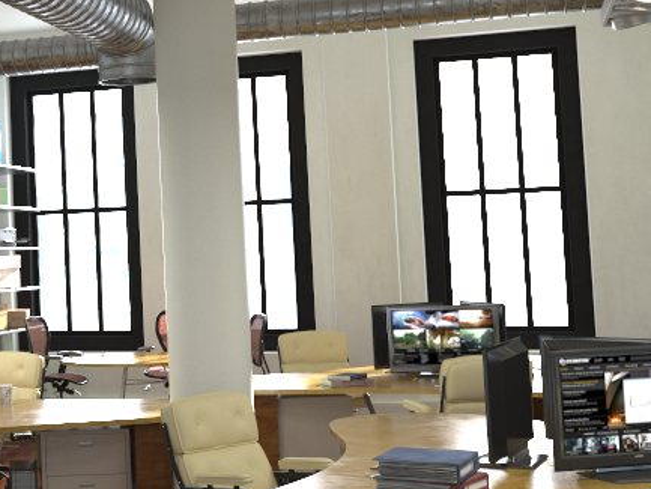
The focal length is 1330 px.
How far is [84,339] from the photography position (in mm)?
15516

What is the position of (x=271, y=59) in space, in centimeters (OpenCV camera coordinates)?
(-59, -207, 1522)

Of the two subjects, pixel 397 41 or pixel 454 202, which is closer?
pixel 397 41

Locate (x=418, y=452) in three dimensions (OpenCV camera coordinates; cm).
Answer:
(33, 79, 545)

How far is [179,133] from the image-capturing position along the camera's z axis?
8394 millimetres

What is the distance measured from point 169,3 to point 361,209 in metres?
6.49

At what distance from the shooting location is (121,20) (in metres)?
9.49

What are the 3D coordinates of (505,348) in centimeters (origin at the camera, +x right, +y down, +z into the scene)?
(80, 48, 671)

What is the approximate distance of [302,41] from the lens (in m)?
15.0

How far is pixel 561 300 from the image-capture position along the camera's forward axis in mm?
22494

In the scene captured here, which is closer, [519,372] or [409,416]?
[519,372]

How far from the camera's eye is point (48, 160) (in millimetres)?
21007

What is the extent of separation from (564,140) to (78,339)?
224 inches

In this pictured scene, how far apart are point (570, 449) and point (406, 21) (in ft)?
17.4

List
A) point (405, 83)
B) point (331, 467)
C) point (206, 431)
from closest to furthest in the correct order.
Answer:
point (331, 467), point (206, 431), point (405, 83)

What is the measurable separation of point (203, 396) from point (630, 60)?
8.70m

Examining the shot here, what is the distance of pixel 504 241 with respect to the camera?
22371 mm

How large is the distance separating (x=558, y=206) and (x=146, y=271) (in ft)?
30.0

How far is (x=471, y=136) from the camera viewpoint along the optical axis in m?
22.3

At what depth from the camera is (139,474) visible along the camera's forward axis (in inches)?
337

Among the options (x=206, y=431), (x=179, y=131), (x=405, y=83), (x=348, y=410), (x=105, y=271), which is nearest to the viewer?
(x=206, y=431)

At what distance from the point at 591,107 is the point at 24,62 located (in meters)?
5.94

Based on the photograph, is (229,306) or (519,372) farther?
(229,306)
